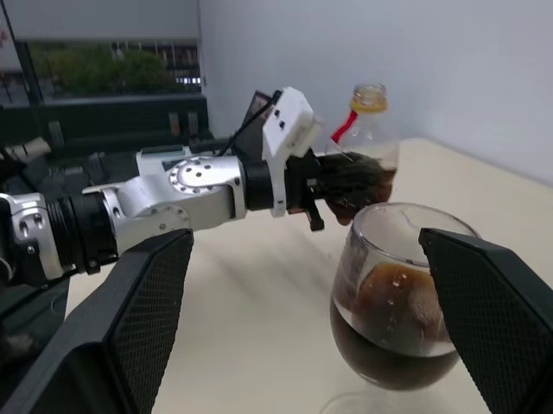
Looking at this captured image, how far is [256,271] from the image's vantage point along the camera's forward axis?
16.22 inches

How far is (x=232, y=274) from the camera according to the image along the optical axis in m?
0.405

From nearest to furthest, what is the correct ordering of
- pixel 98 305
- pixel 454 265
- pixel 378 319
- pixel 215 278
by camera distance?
1. pixel 98 305
2. pixel 454 265
3. pixel 378 319
4. pixel 215 278

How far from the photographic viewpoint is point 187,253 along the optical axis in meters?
0.096

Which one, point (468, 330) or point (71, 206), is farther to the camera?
point (71, 206)

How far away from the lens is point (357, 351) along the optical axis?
7.13 inches

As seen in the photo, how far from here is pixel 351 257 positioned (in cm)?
18.2

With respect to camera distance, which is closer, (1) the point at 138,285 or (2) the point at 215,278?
(1) the point at 138,285

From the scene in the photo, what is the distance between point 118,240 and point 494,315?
26.6 centimetres

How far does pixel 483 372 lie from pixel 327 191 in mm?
273

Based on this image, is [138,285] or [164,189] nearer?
[138,285]

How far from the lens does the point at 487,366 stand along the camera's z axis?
0.234 ft

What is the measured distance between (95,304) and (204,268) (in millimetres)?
361

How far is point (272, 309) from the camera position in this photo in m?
0.357

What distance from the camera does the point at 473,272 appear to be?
0.256 ft

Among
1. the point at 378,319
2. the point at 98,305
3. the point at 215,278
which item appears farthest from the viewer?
the point at 215,278

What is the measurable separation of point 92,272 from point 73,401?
25.6cm

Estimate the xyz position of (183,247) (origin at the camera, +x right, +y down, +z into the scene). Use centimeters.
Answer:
(-2.4, 1.2, 9.3)

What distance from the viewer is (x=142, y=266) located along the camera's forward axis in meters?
0.071

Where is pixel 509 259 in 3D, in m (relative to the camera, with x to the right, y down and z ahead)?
(0.052, 0.012, 0.074)

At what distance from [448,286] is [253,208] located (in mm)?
252

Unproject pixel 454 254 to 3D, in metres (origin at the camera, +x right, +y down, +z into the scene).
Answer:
(0.046, 0.013, 0.086)

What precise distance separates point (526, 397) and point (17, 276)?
11.98 inches
